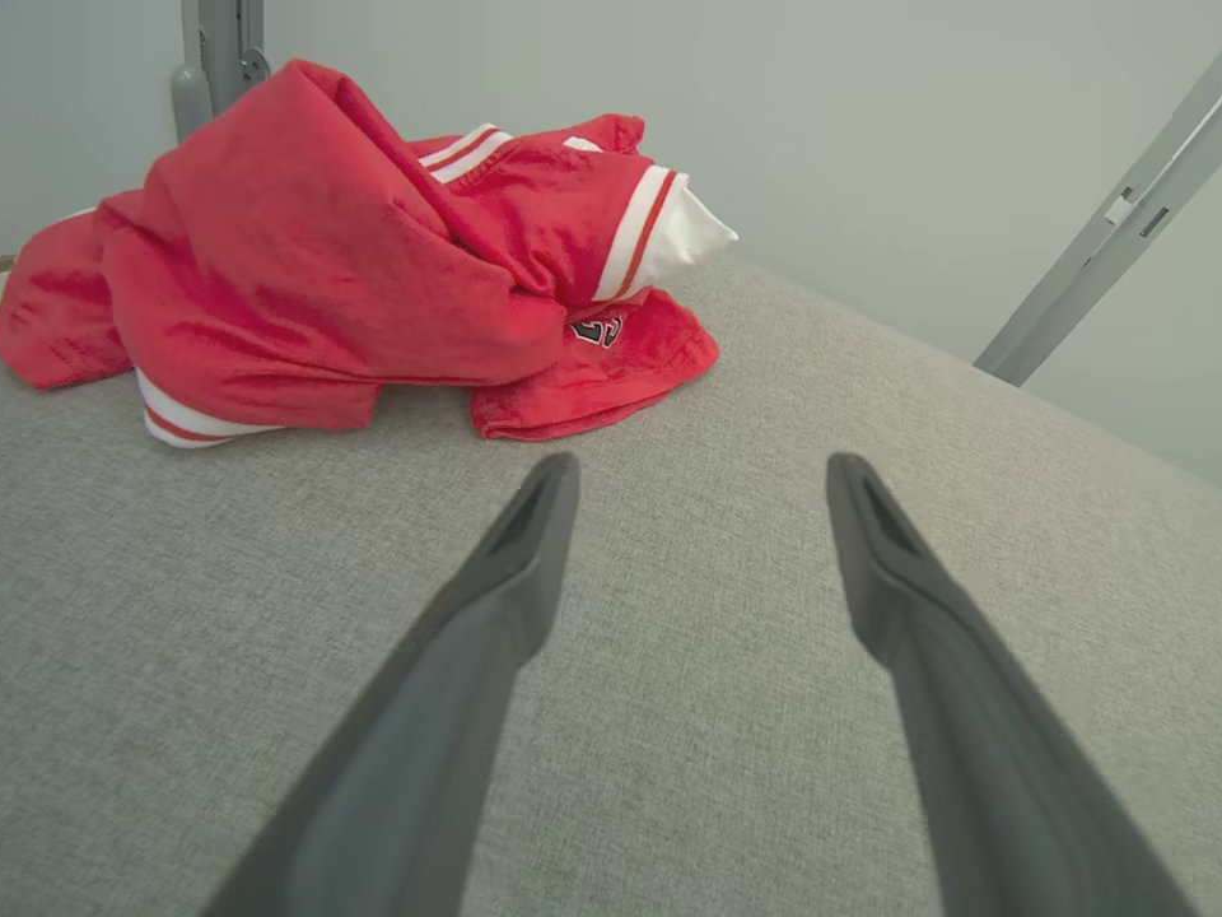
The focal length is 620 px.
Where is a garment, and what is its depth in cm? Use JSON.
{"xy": [353, 280], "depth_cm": 18.5}
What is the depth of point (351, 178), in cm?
17.2
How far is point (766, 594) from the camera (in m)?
0.242
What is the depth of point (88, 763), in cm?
14.7
